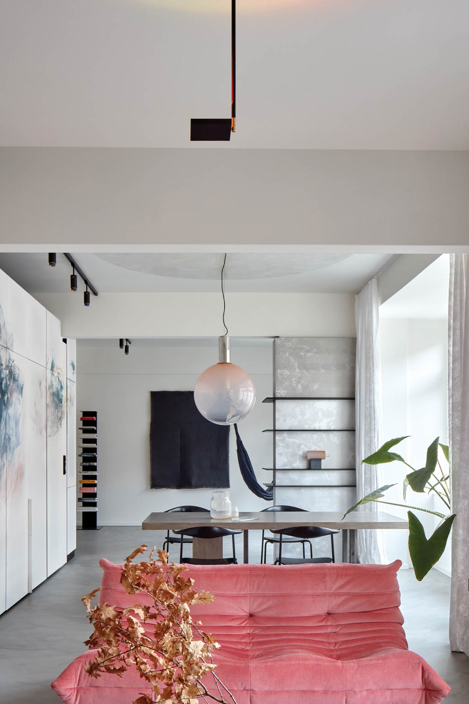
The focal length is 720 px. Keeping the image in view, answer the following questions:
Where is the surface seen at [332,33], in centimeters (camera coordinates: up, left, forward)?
(126, -39, 286)

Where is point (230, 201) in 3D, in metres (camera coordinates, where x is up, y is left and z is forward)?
(0.84, 0.02, 4.04)

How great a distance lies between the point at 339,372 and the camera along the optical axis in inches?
307

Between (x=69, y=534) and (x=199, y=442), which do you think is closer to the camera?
(x=69, y=534)

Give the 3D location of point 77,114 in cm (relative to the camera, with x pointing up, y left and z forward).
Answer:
(120, 80, 363)

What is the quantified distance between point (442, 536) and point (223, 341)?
2.27 metres

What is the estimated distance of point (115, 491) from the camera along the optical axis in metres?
10.7

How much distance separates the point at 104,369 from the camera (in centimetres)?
1084

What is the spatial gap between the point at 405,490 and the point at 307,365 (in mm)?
1757

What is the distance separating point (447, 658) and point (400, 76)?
3248 millimetres

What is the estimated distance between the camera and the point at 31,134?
3873 mm

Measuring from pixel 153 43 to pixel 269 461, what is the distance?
332 inches

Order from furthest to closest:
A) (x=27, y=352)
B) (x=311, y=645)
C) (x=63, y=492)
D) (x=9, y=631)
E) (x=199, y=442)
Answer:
(x=199, y=442)
(x=63, y=492)
(x=27, y=352)
(x=9, y=631)
(x=311, y=645)

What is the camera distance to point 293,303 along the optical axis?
7.81 metres

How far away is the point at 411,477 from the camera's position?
12.7 ft

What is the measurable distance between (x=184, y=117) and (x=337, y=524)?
121 inches

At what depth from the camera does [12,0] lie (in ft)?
8.56

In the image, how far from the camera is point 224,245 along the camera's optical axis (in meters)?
4.02

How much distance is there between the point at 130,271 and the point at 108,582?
355 centimetres

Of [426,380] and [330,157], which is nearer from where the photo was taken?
[330,157]

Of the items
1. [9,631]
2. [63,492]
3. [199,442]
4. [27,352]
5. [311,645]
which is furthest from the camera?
[199,442]

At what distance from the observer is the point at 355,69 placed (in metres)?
3.19

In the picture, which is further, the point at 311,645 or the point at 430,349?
the point at 430,349
